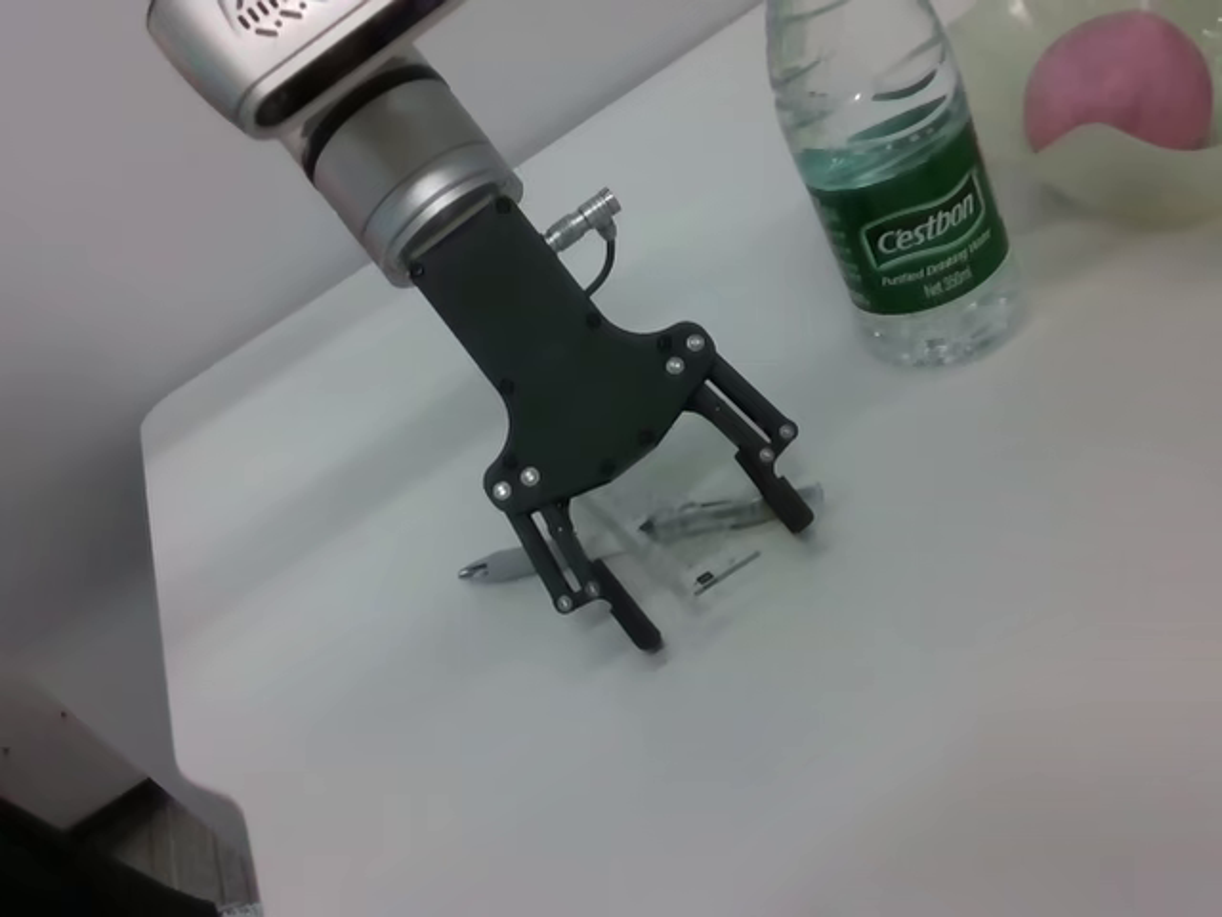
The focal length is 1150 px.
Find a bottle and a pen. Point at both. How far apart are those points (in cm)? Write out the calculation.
Bottle: pixel (911, 191), depth ≈ 38.4 cm
Pen: pixel (716, 512), depth ≈ 42.1 cm
Difference across the image ≈ 12.4 cm
Depth difference = 42.1 - 38.4 = 3.7 cm
Straight-line distance = √(difference across the image² + depth difference²) = √(12.4² + 3.7²) = 12.9 cm
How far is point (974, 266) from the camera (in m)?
0.403
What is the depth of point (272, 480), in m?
0.620
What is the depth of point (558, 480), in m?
0.355
